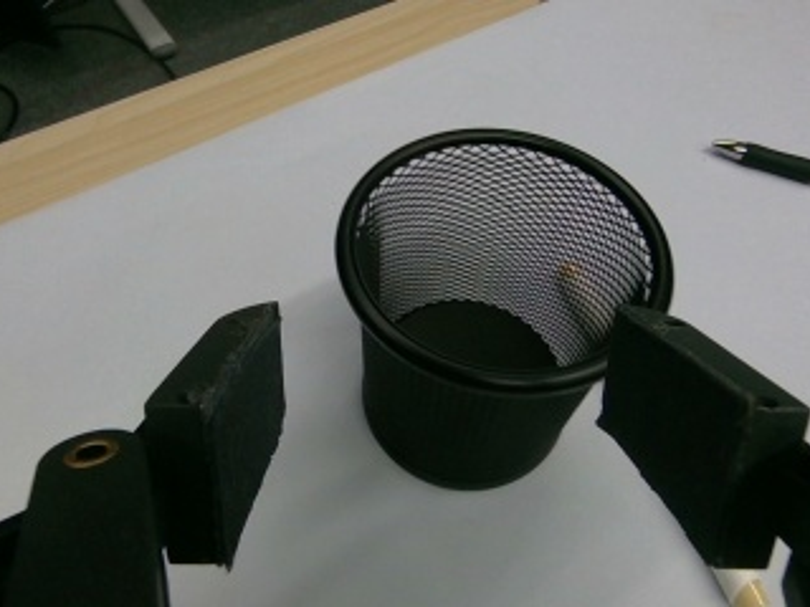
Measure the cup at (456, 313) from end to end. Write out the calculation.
Actual span ≈ 11.8 cm
Edges: (370, 421), (585, 155)
Span in the image = √((585 − 370)² + (421 − 155)²) = 342 px
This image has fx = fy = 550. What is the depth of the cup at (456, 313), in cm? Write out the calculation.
Distance = focal length × actual span / span in the image = 550 × 11.8 / 342 = 19.0 cm
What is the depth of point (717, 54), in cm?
37.0
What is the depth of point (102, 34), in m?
1.571
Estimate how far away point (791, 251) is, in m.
0.275
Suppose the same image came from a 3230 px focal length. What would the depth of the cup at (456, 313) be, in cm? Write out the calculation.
Distance = focal length × actual span / span in the image = 3230 × 11.8 / 342 = 111.4 cm
